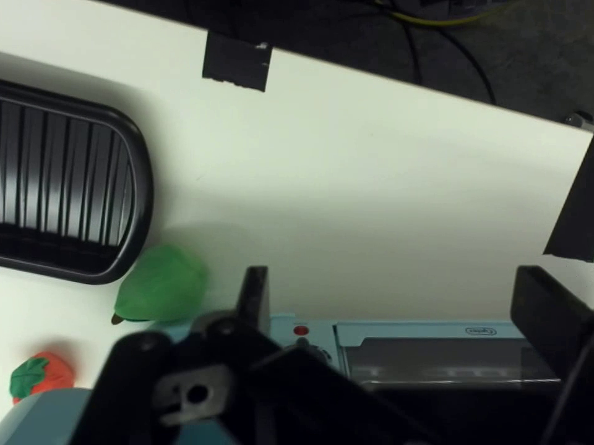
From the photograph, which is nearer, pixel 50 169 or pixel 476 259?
pixel 50 169

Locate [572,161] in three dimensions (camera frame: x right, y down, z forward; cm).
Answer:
(23.2, -5.2, 38.2)

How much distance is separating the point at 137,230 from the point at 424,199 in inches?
9.59

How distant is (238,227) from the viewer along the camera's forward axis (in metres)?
0.40

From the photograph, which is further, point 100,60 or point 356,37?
point 356,37

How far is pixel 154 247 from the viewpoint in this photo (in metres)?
0.38

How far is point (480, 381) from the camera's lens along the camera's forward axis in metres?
0.38

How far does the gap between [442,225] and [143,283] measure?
0.26 meters

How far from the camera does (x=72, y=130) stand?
362 mm

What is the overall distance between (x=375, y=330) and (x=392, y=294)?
0.05 metres

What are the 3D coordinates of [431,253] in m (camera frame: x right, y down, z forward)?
(0.123, 0.029, 0.413)

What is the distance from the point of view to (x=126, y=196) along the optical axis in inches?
15.17

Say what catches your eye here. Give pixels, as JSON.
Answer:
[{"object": "oven window", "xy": [435, 360]}]

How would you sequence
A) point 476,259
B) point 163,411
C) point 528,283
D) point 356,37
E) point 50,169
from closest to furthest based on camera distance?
1. point 163,411
2. point 528,283
3. point 50,169
4. point 476,259
5. point 356,37

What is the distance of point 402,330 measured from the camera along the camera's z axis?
1.286ft

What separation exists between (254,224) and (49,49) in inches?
8.19

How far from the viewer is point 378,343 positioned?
14.86 inches

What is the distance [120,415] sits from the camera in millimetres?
86
